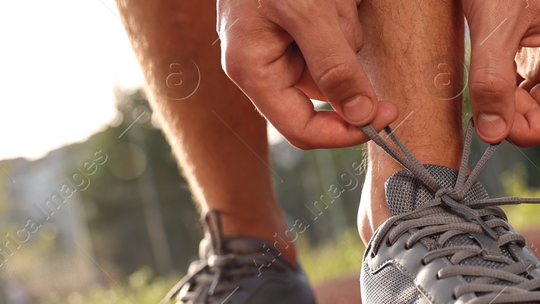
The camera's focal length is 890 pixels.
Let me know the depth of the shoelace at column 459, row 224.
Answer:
Around 57.0 cm.
